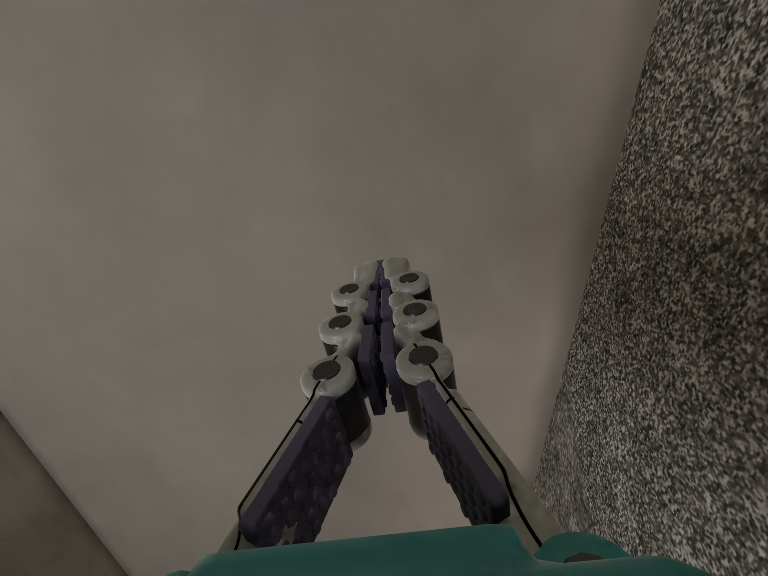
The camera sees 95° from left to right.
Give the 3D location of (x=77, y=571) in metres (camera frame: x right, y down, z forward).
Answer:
(-1.215, 1.124, 1.382)

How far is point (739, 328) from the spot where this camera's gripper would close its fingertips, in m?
0.218

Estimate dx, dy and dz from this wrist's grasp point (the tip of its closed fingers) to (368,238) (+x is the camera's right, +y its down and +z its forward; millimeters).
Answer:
(-32, -105, 561)

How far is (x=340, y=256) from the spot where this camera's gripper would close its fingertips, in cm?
59.9

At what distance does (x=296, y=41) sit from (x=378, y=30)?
13.4cm

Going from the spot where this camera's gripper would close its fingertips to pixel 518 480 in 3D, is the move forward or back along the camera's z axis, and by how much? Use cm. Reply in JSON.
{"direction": "back", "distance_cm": 8.6}

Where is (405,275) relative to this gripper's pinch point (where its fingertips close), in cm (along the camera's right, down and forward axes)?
(0.8, -0.9, -1.4)

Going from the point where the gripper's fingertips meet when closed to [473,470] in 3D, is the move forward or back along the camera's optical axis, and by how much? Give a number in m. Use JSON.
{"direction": "back", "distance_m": 0.088}

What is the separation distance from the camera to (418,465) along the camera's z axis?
1032 millimetres

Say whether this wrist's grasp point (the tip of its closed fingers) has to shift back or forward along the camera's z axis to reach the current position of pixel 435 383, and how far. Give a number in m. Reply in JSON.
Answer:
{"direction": "back", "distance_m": 0.066}

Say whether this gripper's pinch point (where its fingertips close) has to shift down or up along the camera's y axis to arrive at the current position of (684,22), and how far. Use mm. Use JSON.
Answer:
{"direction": "up", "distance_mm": 197}

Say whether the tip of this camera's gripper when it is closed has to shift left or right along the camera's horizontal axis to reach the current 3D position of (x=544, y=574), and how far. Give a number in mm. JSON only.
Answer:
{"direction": "right", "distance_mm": 16}

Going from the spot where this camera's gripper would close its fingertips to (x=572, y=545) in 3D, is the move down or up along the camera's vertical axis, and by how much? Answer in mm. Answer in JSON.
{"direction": "down", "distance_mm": 31}

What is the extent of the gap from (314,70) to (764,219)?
0.602m

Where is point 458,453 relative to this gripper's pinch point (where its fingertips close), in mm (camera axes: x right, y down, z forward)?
(13, 27, -84)

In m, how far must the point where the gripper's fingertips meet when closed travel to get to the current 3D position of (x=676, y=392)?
0.250

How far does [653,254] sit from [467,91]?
16.55 inches

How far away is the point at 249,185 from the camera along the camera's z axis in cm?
68.5

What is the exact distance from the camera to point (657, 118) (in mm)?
282

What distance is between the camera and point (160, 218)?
2.424ft
